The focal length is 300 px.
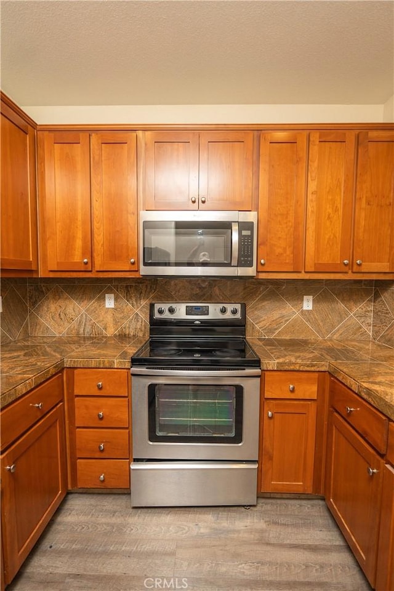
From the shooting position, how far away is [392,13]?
57.5 inches

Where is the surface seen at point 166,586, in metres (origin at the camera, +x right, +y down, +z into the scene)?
(-0.14, 1.33, 1.36)

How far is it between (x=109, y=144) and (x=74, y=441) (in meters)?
1.92

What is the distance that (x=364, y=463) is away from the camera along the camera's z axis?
1.34m

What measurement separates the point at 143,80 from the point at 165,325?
5.49 ft

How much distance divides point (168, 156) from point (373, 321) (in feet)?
6.42

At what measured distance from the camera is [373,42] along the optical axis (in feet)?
5.39

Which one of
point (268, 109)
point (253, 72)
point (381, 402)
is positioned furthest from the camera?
point (268, 109)

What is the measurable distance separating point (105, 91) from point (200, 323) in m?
1.78

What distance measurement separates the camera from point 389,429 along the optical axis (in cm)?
118

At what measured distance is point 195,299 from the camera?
7.68 ft

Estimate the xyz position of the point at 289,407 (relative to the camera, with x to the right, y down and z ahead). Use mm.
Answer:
(562, 681, 1800)

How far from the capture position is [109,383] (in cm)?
181

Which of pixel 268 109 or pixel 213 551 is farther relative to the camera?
pixel 268 109

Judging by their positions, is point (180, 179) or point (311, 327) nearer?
point (180, 179)

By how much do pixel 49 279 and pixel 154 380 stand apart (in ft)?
4.13

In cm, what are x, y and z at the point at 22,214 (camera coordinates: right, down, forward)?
(-110, -51, 186)

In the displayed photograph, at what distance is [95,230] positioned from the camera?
6.64 feet

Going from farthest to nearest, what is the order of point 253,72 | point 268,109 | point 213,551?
point 268,109 > point 253,72 > point 213,551

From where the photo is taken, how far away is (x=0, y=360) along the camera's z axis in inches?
67.2

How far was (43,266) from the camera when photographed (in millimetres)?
2051

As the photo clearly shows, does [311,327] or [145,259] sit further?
[311,327]

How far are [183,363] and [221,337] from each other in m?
0.54
